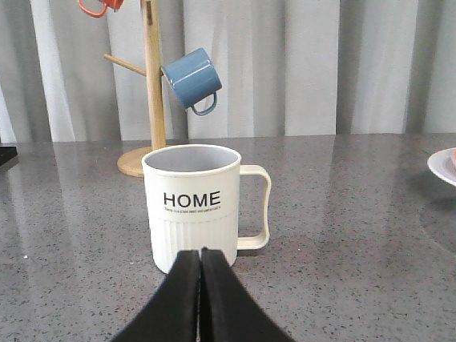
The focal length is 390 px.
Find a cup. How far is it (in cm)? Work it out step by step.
Position in the image: (193, 79)
Edge pixels: (176, 94), (216, 74)
Apparent span = √((216 - 176)² + (94 - 74)²) = 45 px
Physical span ≈ 6.5 cm
Depth = focal length · physical span / apparent span = 390 · 6.5 / 45 = 56.3 cm
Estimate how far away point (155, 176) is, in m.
0.30
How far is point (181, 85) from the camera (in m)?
0.55
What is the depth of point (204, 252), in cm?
11.2
